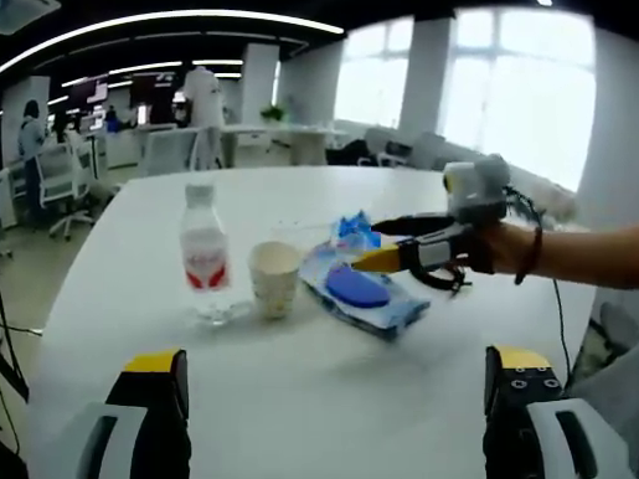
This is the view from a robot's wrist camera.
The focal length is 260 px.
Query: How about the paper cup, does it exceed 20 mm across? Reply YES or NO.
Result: YES
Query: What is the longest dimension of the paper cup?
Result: It measures roughly 100 mm.
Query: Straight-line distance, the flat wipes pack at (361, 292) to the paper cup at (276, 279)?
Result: Roughly 146 mm in a straight line.
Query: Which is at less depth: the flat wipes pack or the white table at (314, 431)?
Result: the white table
